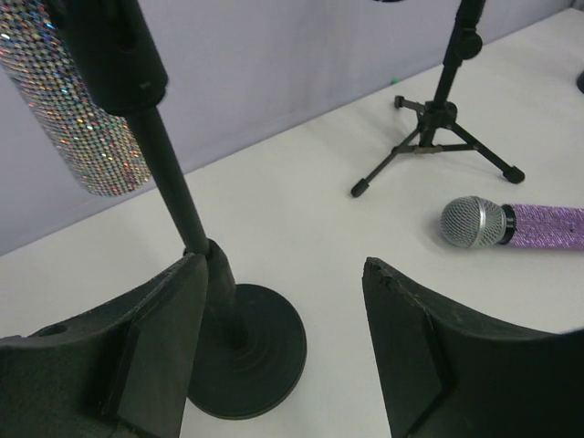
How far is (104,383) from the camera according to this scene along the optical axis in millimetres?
65

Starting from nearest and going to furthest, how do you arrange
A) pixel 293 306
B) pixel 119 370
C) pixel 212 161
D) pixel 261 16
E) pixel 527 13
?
pixel 119 370
pixel 293 306
pixel 261 16
pixel 212 161
pixel 527 13

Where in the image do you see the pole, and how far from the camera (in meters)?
(172, 187), 0.138 meters

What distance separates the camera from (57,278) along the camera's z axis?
0.346 metres

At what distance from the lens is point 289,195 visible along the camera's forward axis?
40.5 cm

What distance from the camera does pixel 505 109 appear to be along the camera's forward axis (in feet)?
1.616

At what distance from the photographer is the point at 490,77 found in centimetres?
54.4

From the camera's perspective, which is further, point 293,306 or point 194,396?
point 293,306

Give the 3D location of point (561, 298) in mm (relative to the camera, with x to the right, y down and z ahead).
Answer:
(242, 70, 319)

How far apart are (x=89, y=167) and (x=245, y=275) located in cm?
21.0

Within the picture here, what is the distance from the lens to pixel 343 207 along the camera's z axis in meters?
0.392

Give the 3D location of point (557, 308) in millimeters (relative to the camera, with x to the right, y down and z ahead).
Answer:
(233, 78, 313)

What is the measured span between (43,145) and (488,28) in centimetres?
68.9

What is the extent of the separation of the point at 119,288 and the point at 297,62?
32.6 centimetres

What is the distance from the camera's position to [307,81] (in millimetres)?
467

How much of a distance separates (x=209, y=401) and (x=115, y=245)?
0.192m

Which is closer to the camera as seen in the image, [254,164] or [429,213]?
[429,213]

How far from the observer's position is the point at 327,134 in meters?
0.470
